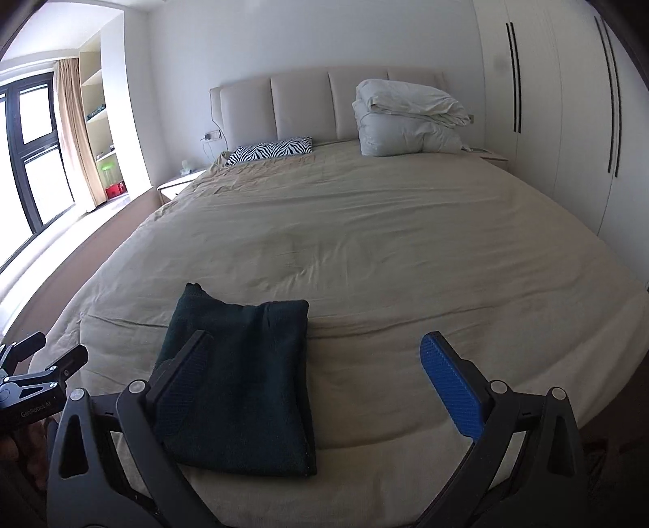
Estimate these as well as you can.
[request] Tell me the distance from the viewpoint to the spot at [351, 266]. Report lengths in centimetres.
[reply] 58
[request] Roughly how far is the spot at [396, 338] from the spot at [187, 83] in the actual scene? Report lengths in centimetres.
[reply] 248
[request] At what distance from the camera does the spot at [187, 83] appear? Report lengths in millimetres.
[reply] 1604
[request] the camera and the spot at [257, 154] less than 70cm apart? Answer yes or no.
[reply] No.
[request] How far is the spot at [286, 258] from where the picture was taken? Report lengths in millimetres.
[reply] 631
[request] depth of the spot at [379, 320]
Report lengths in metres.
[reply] 0.44
